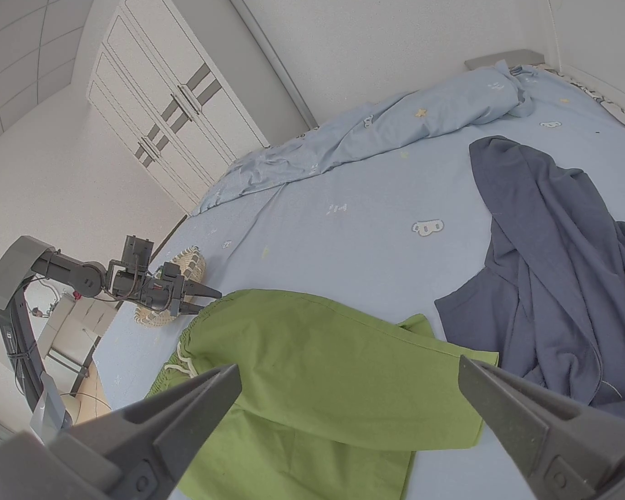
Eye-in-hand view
### From the camera's point of view, which is nearer: point (508, 221) or point (372, 189)?
point (508, 221)

### Find the real distance, not the image one, between point (493, 195) and point (507, 184). [meters] No need to be exact.
~0.03 m

### What is the depth value of point (478, 62), in meters? No need to be exact.
~0.84 m

### Give me the range from the camera to point (507, 184). [meters] No need to be exact.
~0.29 m

### Is the separation between point (493, 195) and the camera under 0.18 m?
no

